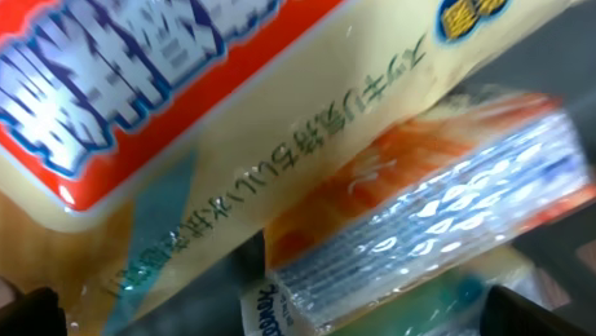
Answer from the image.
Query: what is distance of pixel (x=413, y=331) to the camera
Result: 3.9in
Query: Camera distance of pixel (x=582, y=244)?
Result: 5.1in
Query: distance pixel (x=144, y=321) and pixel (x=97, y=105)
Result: 4.0in
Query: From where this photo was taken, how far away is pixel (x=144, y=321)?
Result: 6.2in
